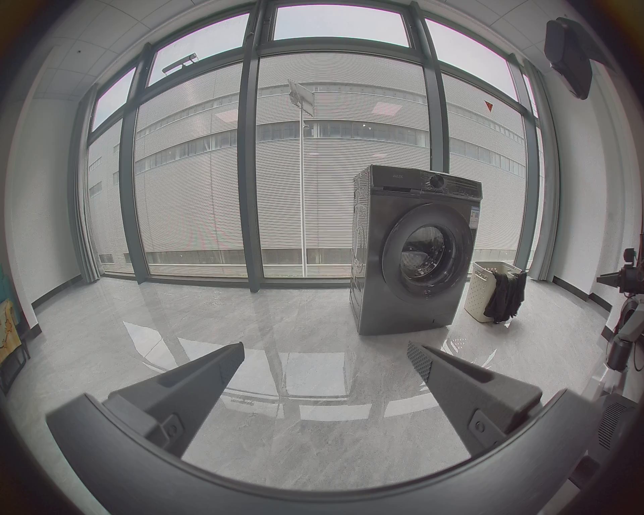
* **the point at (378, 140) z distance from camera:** 112.9 cm
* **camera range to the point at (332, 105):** 104.8 cm
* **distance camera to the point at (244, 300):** 122.4 cm
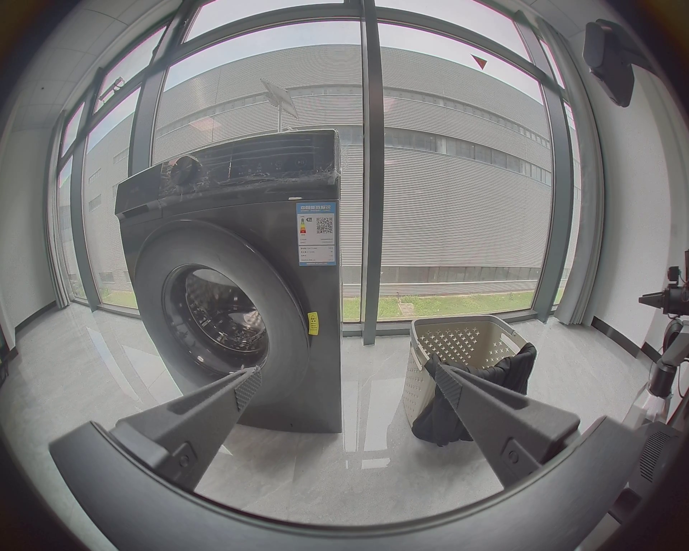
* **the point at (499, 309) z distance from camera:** 113.2 cm
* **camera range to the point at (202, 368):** 39.1 cm
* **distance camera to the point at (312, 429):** 49.6 cm
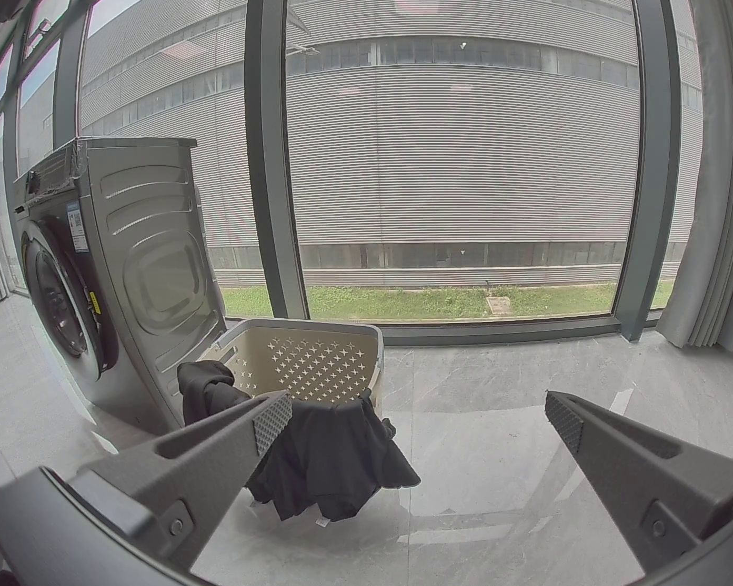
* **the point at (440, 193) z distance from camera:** 89.7 cm
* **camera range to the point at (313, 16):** 66.9 cm
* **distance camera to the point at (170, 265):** 68.4 cm
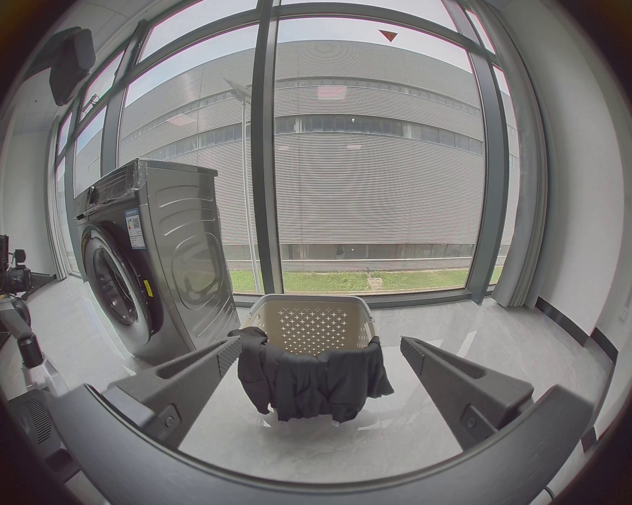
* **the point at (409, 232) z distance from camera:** 96.6 cm
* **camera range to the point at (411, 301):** 103.2 cm
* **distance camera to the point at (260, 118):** 65.2 cm
